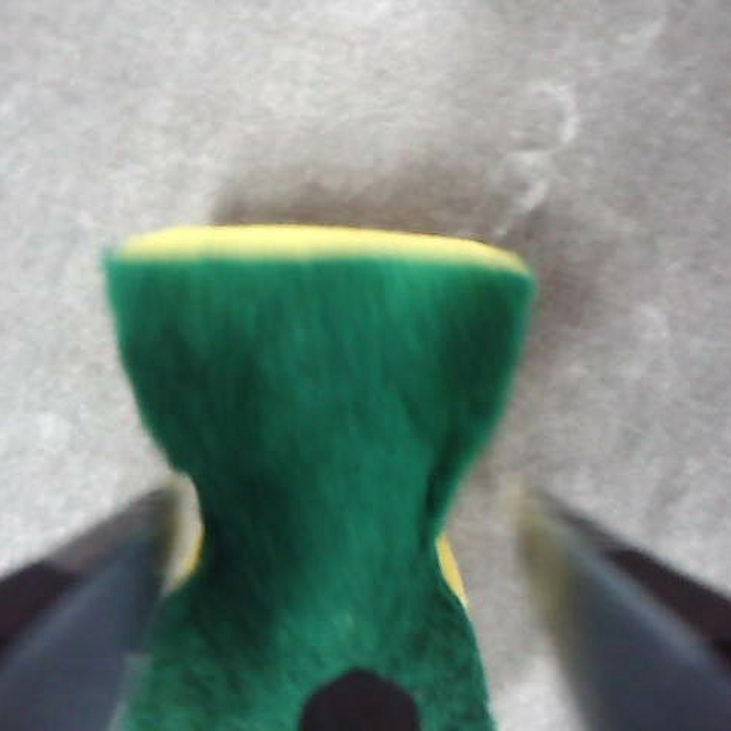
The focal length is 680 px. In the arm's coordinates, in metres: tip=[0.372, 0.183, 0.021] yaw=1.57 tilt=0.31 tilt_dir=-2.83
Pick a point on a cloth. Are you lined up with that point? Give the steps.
Cloth: pixel (320, 457)
Spot straight below the gripper: (347, 496)
Gap right in the picture ≈ -0.002 m
Gap up in the picture ≈ 0.014 m
Picture right, in the arm's axes = (cos(yaw), sin(yaw)) = (cos(1.57), sin(1.57)) = (0.001, 1.000)
Picture up, in the arm's axes = (-sin(yaw), cos(yaw)) = (-1.000, 0.001)
Move = gap right × picture right + gap up × picture up = -0.002 × (0.001, 1.000) + 0.014 × (-1.000, 0.001) = (-0.014, -0.002) m
New position = tip + move = (0.372, 0.183) + (-0.014, -0.002) = (0.358, 0.181) m
Distance to move = √((-0.014)² + (-0.002)²) = 0.014 m
Lined up (within 0.02 m)? 0.014 < 0.02, so yes
